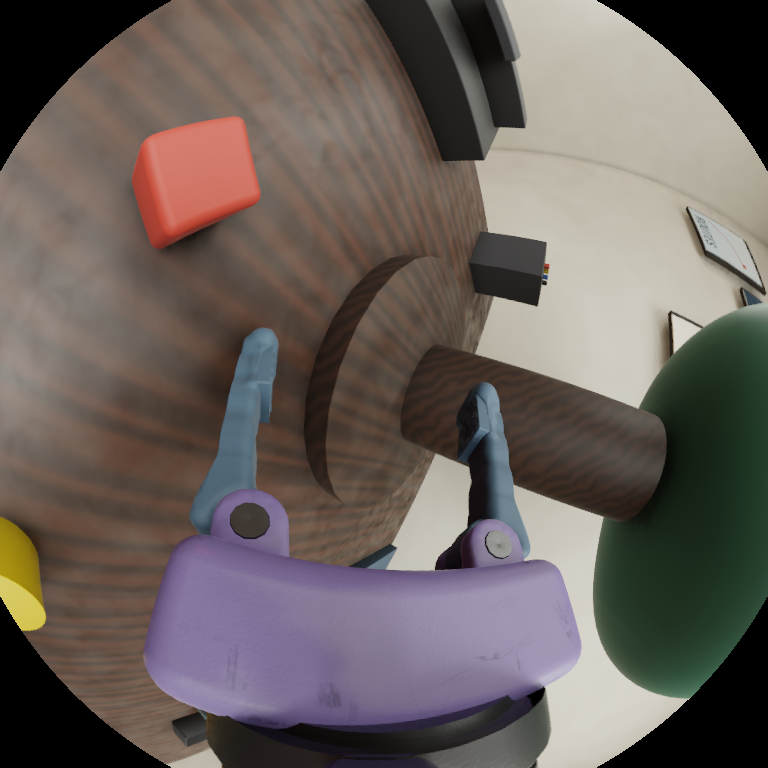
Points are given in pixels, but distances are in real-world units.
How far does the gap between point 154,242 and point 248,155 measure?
0.051 meters

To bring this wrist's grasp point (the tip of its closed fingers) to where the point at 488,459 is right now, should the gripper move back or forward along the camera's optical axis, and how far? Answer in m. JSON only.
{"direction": "back", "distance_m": 0.040}

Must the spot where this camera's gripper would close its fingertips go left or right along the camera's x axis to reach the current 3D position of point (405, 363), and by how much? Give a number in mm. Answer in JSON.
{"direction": "right", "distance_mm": 24}

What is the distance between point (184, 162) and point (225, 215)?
2.8 centimetres

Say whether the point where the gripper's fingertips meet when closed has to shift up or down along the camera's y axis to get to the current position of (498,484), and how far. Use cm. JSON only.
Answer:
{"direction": "down", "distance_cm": 3.9}

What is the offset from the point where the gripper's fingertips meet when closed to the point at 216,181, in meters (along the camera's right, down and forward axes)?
(-0.053, -0.067, -0.077)

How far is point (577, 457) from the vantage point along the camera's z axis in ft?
0.572

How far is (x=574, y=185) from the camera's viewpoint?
952 mm

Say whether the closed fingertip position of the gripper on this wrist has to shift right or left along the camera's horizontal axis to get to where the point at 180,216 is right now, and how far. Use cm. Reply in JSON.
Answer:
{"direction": "left", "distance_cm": 6.1}

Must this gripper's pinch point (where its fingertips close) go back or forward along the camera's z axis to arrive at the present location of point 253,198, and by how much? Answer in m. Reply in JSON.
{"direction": "back", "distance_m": 0.061}

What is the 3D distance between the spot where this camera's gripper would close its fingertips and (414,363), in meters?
0.125

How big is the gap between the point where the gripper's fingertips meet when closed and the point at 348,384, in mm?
58

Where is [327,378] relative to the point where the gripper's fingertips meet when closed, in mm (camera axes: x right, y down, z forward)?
(-35, -1, 48)

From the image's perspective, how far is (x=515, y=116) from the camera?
184mm

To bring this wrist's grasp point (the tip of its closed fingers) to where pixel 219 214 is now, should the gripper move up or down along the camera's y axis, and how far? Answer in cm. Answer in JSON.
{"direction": "up", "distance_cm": 5.7}

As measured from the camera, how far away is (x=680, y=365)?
0.167m

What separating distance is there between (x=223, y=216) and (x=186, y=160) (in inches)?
1.10

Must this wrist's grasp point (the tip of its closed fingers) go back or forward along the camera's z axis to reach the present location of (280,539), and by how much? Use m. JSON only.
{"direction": "back", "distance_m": 0.089}

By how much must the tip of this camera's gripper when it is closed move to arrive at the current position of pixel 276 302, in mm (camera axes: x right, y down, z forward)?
(-61, -46, 11)

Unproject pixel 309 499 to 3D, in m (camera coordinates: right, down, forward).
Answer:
(-0.072, 0.112, 0.233)
